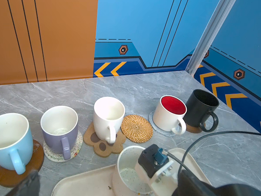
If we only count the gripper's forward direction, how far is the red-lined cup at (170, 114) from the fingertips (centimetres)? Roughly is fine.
about 30cm
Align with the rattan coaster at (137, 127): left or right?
right
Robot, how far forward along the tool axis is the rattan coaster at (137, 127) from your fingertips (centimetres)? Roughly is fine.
about 33cm
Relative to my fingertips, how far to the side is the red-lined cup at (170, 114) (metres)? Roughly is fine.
0.19m to the right
